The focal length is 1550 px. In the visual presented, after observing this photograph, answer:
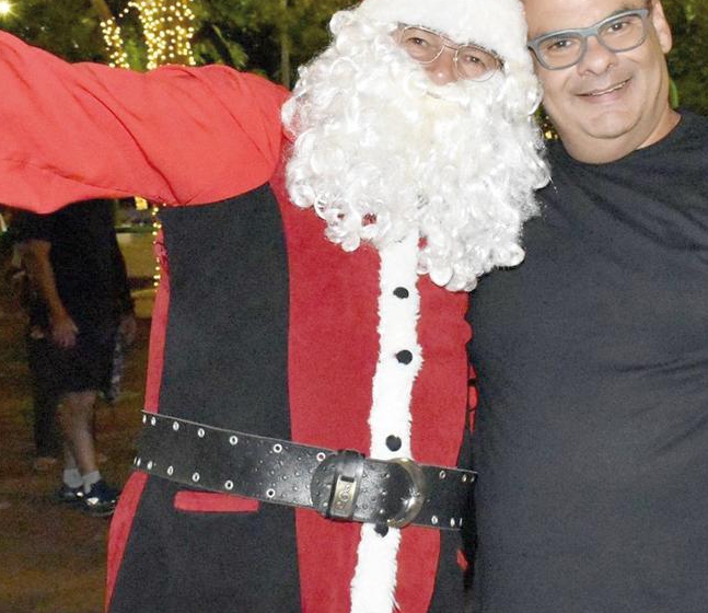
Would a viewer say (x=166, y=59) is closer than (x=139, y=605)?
No

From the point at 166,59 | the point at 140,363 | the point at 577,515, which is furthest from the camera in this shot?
the point at 166,59

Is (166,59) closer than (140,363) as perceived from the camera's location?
No

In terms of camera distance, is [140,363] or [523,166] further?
[140,363]

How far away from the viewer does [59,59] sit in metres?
2.61

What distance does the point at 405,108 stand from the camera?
2892 millimetres

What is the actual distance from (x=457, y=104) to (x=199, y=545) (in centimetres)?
95

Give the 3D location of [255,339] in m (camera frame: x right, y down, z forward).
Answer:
(-0.17, 0.06, 2.71)

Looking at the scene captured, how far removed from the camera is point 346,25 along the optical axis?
3.07 metres

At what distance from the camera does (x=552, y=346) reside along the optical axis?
8.81 ft

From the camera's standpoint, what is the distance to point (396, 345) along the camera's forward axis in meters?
2.76

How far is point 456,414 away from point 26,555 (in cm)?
486

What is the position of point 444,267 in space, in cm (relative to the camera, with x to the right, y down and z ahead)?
(16, -7, 279)

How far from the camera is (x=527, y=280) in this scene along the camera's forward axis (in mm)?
2771

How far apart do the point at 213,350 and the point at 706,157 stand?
0.94 m

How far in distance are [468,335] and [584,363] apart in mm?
298

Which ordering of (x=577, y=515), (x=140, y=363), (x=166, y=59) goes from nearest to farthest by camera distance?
(x=577, y=515) < (x=140, y=363) < (x=166, y=59)

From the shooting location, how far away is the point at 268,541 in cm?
272

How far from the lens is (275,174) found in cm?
280

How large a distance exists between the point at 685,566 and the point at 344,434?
623mm

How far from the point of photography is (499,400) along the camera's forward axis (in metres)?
2.78

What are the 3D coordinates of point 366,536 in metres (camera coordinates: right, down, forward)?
(0.02, 0.41, 2.74)

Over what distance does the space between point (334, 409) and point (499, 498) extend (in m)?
0.33
